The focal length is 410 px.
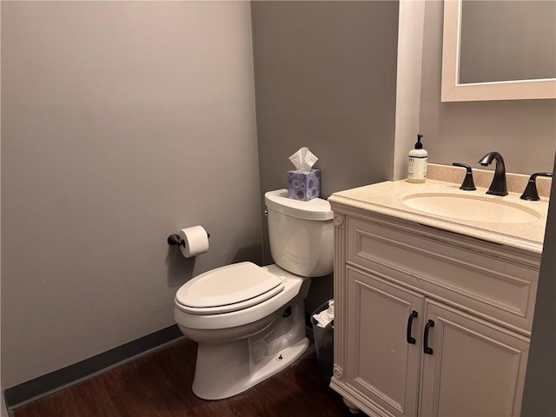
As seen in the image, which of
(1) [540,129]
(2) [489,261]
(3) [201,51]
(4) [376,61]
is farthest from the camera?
(3) [201,51]

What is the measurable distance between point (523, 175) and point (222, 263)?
147 centimetres

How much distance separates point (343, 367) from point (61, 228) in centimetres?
126

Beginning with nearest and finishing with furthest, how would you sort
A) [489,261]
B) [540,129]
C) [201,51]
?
[489,261] → [540,129] → [201,51]

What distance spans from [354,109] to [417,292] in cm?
84

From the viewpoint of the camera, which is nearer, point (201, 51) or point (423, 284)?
point (423, 284)

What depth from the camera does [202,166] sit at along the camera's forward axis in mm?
2072

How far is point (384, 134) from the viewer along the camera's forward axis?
1.63 metres

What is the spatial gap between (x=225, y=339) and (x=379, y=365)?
2.00ft

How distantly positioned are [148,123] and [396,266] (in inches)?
49.1

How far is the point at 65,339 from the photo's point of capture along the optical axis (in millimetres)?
1807

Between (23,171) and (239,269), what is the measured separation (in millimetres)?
956

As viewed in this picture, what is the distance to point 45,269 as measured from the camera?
1.71m

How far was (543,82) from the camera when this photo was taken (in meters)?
1.30

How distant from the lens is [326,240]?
1737mm

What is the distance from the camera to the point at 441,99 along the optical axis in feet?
5.10

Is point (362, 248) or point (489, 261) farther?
point (362, 248)

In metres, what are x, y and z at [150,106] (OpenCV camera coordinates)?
(-0.57, -0.46, 1.85)

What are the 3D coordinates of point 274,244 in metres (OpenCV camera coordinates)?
(-0.02, 0.17, 1.94)

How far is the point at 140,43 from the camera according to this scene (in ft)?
5.83

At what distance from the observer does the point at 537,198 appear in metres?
1.31

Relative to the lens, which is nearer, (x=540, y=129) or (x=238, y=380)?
(x=540, y=129)

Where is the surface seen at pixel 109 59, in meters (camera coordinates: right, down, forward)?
(-0.70, -0.62, 1.71)
